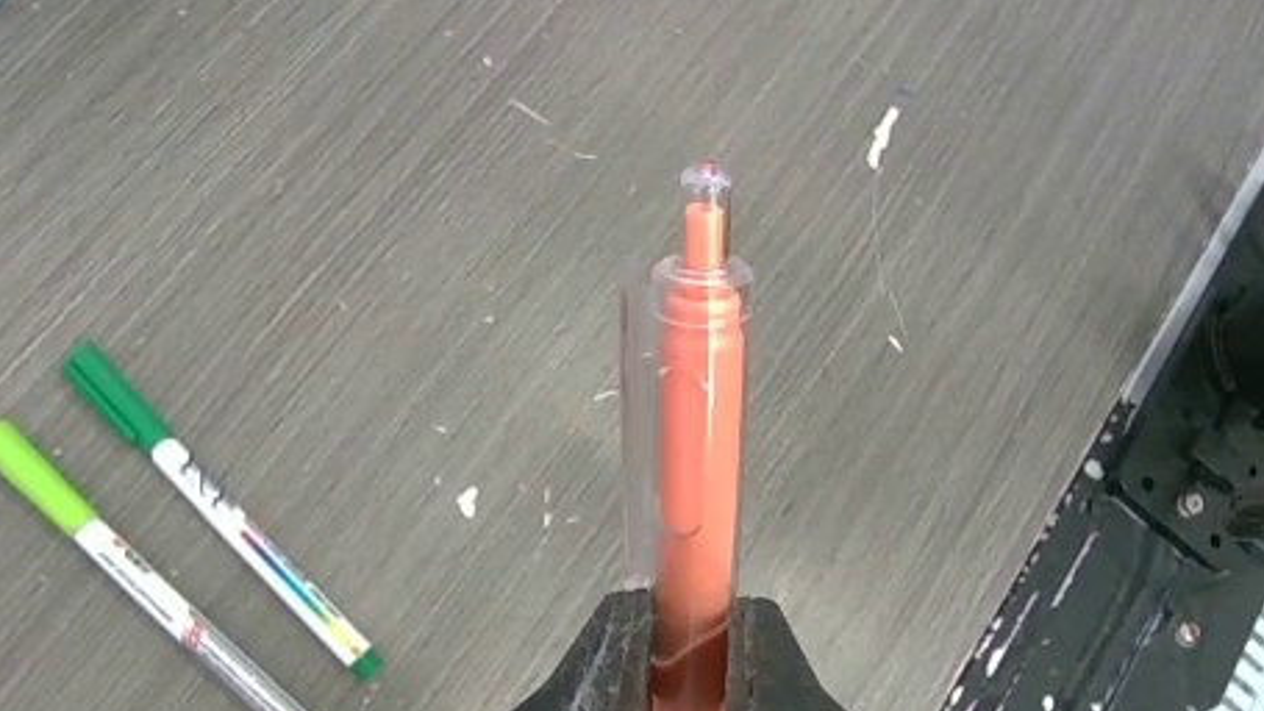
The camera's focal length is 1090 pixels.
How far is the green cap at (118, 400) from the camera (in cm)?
33.9
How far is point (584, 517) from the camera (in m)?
0.393
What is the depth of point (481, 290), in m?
0.397
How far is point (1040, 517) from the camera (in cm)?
45.0
